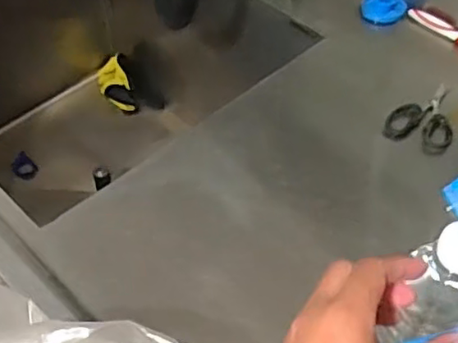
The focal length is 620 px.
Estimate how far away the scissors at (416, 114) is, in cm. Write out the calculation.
Edge pixels: (382, 132), (453, 132)
Actual size parallel to the image plane ≈ 7.9 cm
Size in the image = 453 - 382 = 71 px
Depth = focal length · actual size / size in the image = 620 · 7.9 / 71 = 69.0 cm
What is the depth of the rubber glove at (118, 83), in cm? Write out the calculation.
Edge pixels: (110, 55), (130, 114)
Actual size parallel to the image plane ≈ 12.1 cm
Size in the image = √((130 - 110)² + (114 - 55)²) = 62 px
Depth = focal length · actual size / size in the image = 620 · 12.1 / 62 = 121.0 cm
